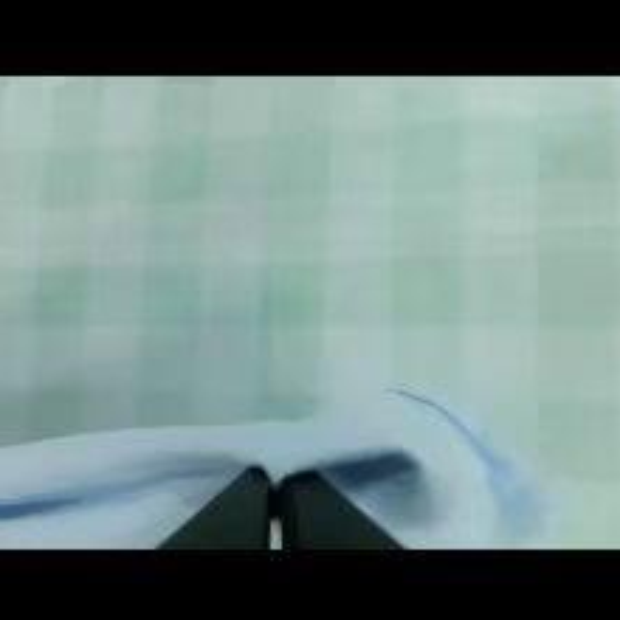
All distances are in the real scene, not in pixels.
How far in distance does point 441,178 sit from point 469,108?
0.150ft

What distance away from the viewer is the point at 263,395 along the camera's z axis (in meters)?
0.393

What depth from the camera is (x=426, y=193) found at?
0.397 m

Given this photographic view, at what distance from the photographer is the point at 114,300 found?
0.428m

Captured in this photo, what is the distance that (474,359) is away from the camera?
371mm

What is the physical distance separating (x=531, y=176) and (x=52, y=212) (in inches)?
12.37

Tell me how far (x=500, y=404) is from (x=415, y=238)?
10.9 centimetres

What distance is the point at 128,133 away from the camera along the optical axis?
44.9 centimetres

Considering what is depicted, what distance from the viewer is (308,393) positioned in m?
0.387

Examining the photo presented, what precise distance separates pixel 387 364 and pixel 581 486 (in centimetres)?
12.0

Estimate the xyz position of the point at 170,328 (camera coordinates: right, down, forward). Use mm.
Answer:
(-91, 12, 415)

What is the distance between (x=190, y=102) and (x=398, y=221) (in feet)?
0.546

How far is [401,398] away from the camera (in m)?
0.374

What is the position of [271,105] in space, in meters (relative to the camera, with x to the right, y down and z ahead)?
(-0.025, -0.133, 0.429)

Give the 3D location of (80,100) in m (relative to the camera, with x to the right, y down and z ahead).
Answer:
(-0.164, -0.149, 0.461)

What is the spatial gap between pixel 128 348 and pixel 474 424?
22.2cm

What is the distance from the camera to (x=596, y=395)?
0.354 metres

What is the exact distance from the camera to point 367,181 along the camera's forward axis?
40.6cm
